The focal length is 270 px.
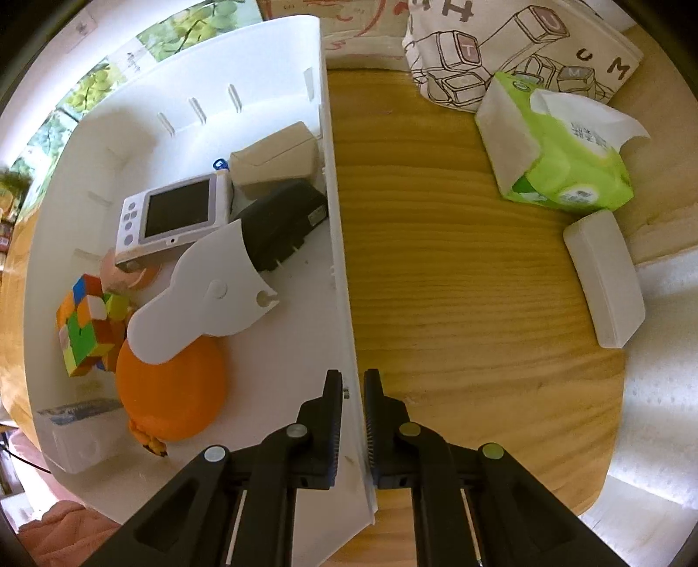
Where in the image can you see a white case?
(604,279)

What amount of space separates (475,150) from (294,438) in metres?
0.265

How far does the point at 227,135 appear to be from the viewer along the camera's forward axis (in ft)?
0.605

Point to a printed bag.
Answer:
(502, 48)

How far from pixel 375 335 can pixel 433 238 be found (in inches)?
3.28

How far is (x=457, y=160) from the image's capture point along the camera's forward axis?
0.201 m

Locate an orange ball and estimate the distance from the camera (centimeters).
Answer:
(175,393), 13.3 centimeters

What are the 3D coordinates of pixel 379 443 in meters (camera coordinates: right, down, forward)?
(0.009, 0.043, 0.077)

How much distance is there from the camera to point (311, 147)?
0.165 metres

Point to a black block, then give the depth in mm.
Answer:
[284,225], 151 mm

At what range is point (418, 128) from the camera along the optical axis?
0.206m

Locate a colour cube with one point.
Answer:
(85, 323)

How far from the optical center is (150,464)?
0.142 metres

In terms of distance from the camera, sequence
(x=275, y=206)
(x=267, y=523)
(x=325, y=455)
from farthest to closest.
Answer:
(x=275, y=206) → (x=325, y=455) → (x=267, y=523)

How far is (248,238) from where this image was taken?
0.466ft

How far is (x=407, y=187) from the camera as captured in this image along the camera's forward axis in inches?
7.70

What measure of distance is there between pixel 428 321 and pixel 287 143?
16.3 cm

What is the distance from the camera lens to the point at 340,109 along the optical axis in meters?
0.209

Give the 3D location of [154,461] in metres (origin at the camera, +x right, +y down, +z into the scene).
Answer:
(-0.156, 0.123, 0.142)

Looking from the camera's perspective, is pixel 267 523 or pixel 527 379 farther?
pixel 527 379

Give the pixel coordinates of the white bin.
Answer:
(338, 244)

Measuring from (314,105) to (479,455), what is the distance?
10.53 inches

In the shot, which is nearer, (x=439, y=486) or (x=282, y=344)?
(x=439, y=486)
